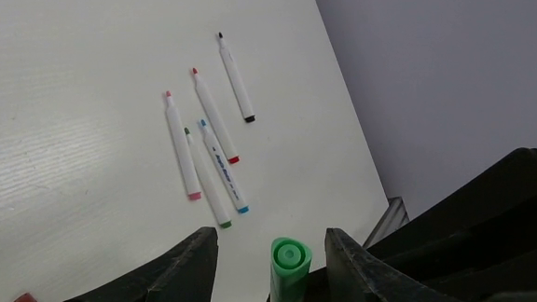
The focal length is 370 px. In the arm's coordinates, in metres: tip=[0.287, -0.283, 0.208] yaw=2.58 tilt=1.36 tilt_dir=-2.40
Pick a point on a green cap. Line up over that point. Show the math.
Green cap: at (289, 253)
Spot straight below the gripper: (75, 274)
Offset right in the picture ≈ -0.024 m (as if seen from straight overhead; perspective puts the point's pixel right of the landing spot)
Offset up in the picture ≈ -0.015 m (as if seen from straight overhead; perspective puts the point's pixel above the landing spot)
Picture right, in the arm's axes = (cos(yaw), sin(yaw)) = (cos(2.58), sin(2.58)) = (-0.846, 0.533)
Picture up, in the arm's axes = (-sin(yaw), cos(yaw)) = (-0.533, -0.846)
Move = offset right * picture right + offset up * picture up = -0.024 * (-0.846, 0.533) + (-0.015) * (-0.533, -0.846) = (0.028, 0.000) m
Target = tip + move = (0.287, -0.283) + (0.028, 0.000) = (0.315, -0.283) m
Distance to move = sqrt(0.028^2 + 0.000^2) = 0.028 m
Lined up to begin with (within 0.02 m)? 0.028 >= 0.02, so no
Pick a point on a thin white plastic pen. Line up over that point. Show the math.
Thin white plastic pen: at (238, 85)
Spot straight below the gripper: (75, 274)
Offset right in the picture ≈ 0.139 m
Offset up in the picture ≈ 0.237 m
Picture right, in the arm's axes = (cos(yaw), sin(yaw)) = (cos(2.58), sin(2.58)) = (-0.846, 0.533)
Picture up, in the arm's axes = (-sin(yaw), cos(yaw)) = (-0.533, -0.846)
Move = offset right * picture right + offset up * picture up = 0.139 * (-0.846, 0.533) + 0.237 * (-0.533, -0.846) = (-0.244, -0.126) m
Target = tip + move = (0.287, -0.283) + (-0.244, -0.126) = (0.043, -0.409) m
Distance to move = sqrt((-0.244)^2 + (-0.126)^2) = 0.275 m
Lined up to begin with (within 0.02 m)? 0.275 >= 0.02, so no
